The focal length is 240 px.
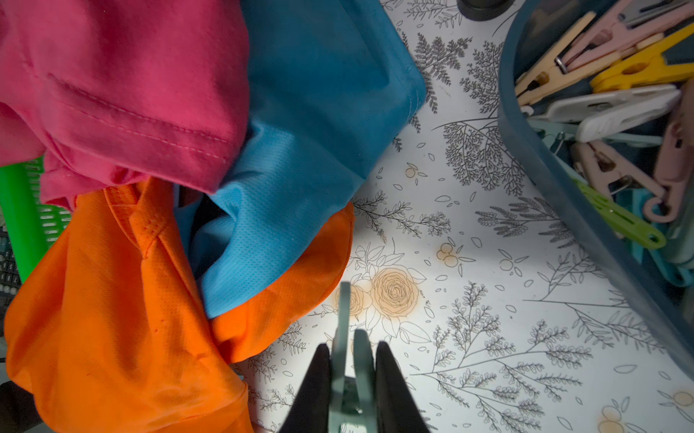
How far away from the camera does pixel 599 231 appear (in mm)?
107

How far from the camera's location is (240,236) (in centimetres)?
10.7

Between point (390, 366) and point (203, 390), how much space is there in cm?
13.4

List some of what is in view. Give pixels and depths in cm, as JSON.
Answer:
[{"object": "mint green clothespin", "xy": [344, 318], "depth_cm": 8.9}, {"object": "dark blue tub", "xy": [544, 169], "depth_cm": 11.7}]

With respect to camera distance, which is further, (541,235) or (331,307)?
(331,307)

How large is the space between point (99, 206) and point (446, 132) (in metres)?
0.25

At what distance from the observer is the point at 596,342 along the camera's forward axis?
0.16 metres

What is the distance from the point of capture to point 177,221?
0.13 meters

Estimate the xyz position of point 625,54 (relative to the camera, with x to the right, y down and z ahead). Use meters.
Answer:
(0.170, -0.095, 0.150)

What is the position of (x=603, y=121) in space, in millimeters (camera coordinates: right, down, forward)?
(141, -51, 135)

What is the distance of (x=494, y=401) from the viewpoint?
0.18 m

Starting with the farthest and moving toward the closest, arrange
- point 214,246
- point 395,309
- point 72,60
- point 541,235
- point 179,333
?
point 395,309
point 541,235
point 214,246
point 179,333
point 72,60

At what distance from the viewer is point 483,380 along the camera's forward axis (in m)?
0.18

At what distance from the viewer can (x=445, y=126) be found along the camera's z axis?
0.619ft

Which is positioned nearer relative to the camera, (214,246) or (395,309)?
(214,246)

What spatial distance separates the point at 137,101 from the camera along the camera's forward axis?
92mm

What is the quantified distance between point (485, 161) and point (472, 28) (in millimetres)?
95

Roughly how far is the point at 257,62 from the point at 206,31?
2.9 cm
